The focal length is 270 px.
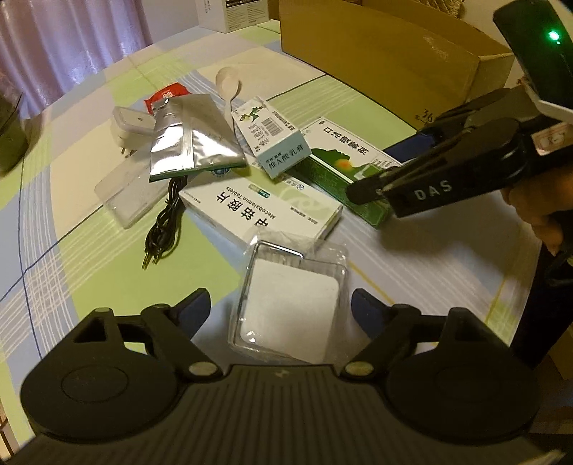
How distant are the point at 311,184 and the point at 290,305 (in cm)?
12.7

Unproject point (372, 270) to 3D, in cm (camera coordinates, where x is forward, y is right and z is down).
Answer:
(20.6, 7.2, 3.3)

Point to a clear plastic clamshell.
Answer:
(289,307)

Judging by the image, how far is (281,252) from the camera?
0.536ft

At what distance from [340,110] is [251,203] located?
0.639 ft

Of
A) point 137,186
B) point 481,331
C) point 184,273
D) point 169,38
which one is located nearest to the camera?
point 481,331

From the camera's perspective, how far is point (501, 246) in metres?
0.209

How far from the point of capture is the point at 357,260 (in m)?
0.210

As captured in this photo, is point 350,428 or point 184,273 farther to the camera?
point 184,273

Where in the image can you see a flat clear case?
(129, 193)

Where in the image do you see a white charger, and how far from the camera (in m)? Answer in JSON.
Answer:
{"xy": [129, 125], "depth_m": 0.236}

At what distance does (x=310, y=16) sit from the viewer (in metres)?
0.303

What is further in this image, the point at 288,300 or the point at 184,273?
the point at 184,273

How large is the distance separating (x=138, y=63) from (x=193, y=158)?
0.444 metres

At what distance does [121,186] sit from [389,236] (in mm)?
281

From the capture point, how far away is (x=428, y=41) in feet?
0.648

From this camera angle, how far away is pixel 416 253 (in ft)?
0.692

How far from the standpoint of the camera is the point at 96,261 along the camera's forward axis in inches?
8.46

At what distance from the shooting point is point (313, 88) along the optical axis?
1.127 ft

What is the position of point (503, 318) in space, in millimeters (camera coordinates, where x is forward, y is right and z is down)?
(173, 202, 82)
